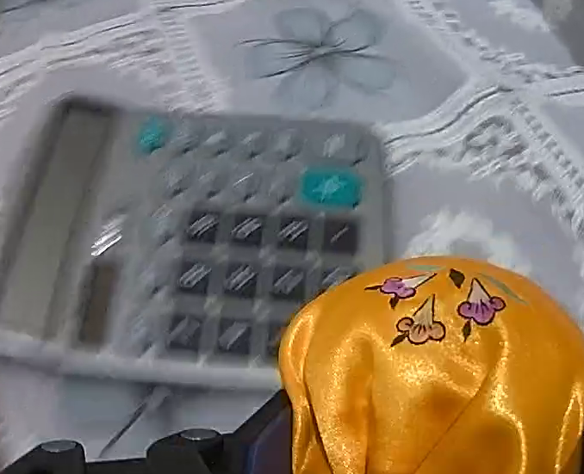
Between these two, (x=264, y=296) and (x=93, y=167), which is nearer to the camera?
(x=264, y=296)

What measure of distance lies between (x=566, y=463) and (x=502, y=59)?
21.0 centimetres

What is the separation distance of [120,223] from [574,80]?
209mm

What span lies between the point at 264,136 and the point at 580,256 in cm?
12.8

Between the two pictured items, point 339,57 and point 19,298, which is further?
point 339,57

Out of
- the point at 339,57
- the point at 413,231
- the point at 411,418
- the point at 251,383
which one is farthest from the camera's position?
the point at 339,57

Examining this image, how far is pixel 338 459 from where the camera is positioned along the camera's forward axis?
0.115m

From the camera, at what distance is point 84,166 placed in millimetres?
241

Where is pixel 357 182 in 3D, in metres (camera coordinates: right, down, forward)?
(0.024, -0.020, 0.239)

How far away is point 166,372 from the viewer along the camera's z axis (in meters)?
0.201

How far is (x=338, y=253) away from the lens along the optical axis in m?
0.222

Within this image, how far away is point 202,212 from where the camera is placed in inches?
9.06

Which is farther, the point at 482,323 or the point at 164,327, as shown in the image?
the point at 164,327

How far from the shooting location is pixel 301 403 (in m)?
0.125

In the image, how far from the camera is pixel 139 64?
289mm

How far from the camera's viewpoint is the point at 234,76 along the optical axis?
281 mm

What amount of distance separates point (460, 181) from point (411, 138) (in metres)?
0.029

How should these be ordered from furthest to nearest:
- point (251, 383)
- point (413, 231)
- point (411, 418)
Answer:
point (413, 231) > point (251, 383) > point (411, 418)

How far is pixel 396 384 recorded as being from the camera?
115mm

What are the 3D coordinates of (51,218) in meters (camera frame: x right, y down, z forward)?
(-0.091, -0.007, 0.228)

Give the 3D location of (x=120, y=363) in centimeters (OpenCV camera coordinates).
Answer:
(-5.7, 4.0, 20.2)

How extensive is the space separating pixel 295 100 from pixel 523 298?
0.559 feet

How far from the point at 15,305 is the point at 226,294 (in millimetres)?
76
